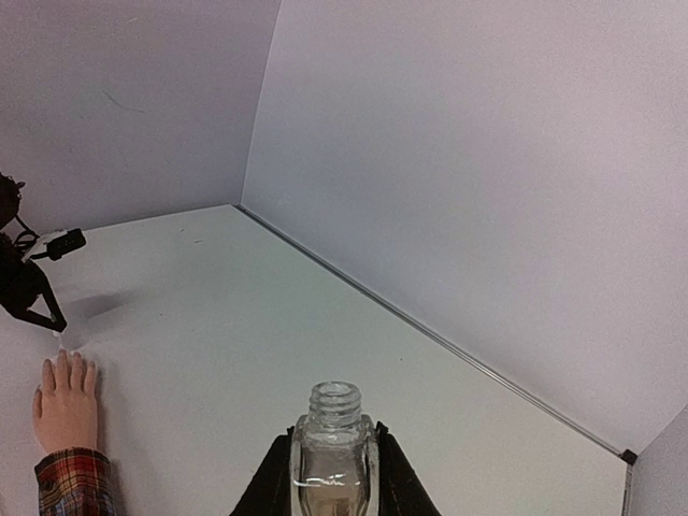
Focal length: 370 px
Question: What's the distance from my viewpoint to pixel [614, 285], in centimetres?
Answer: about 47.6 cm

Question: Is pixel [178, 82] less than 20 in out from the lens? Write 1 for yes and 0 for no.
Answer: 0

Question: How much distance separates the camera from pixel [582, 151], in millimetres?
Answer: about 473 mm

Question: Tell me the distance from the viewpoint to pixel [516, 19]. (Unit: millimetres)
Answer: about 481 mm

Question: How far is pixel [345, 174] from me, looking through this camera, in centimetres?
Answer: about 78.8 cm

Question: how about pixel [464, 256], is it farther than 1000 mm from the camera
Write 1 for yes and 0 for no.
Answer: 0

